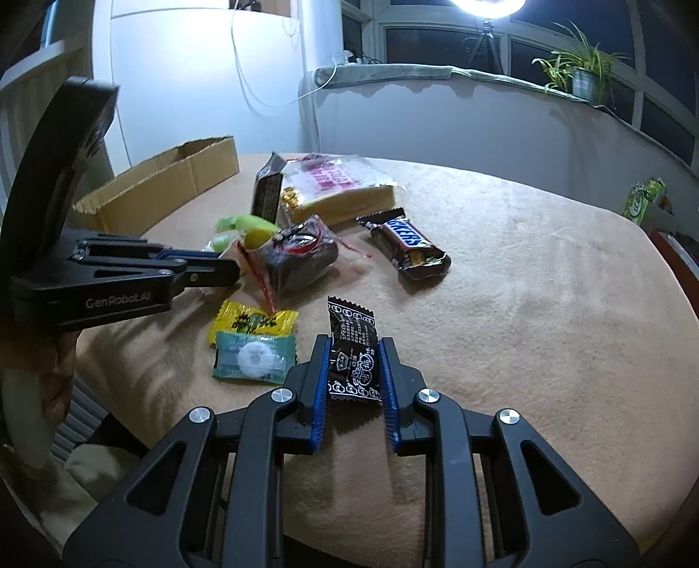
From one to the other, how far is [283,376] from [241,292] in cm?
7.5

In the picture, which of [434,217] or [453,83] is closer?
[434,217]

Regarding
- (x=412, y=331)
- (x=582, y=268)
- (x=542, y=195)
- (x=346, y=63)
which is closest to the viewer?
(x=412, y=331)

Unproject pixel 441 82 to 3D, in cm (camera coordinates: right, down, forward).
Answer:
(24.8, -53.4, 57.3)

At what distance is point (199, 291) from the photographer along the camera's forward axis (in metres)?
0.173

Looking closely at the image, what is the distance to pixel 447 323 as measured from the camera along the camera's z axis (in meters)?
0.144

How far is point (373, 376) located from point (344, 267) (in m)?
0.093

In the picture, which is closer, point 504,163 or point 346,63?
point 504,163

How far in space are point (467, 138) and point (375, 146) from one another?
0.932 feet

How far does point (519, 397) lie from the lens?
0.340ft

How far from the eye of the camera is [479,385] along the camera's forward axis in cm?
11.3

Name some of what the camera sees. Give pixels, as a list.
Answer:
- ring lamp (487, 6)
- potted plant (583, 78)

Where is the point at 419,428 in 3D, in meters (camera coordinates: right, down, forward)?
(0.019, 0.043, 0.066)

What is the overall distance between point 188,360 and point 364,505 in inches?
4.62

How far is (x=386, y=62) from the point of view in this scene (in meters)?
1.162

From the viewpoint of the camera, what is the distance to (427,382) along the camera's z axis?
11.7cm

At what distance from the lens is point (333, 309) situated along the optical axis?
0.123 metres

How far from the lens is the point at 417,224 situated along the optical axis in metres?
0.230
